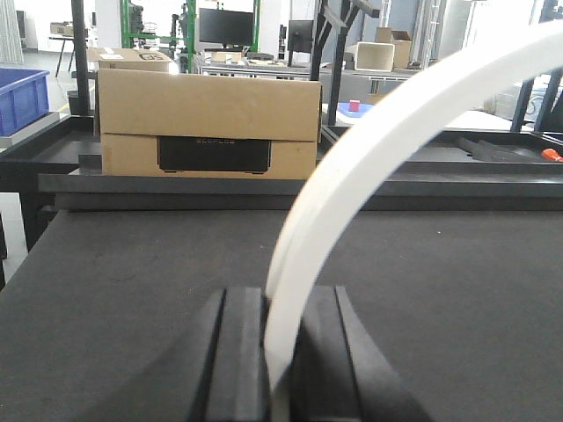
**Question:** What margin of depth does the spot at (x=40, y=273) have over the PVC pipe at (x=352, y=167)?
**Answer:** ~0.613 metres

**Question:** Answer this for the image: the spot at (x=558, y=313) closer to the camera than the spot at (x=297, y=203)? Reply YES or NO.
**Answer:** NO

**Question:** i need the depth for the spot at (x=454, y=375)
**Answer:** ~0.549 metres

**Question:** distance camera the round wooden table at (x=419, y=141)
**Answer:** not in the image

